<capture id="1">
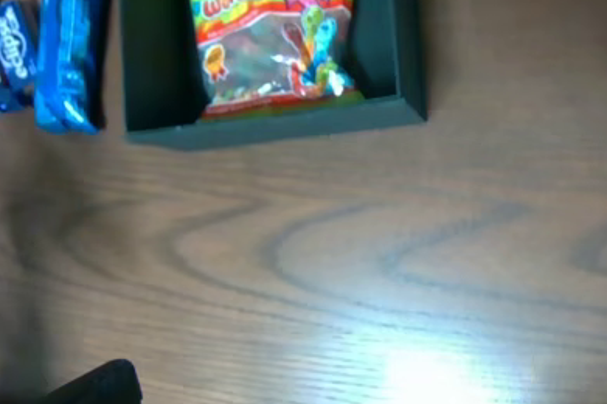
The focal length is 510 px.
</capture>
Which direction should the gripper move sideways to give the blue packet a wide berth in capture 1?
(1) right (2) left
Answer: (1)
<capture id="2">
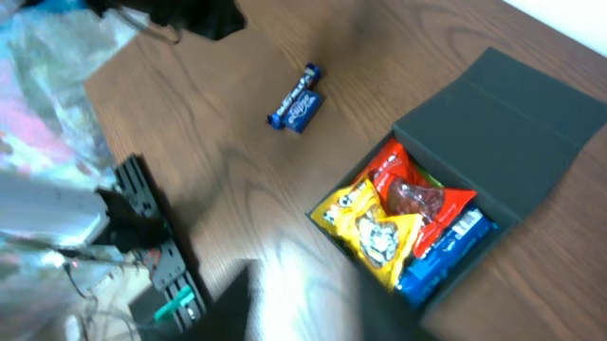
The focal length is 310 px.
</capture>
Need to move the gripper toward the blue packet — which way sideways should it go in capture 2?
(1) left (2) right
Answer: (2)
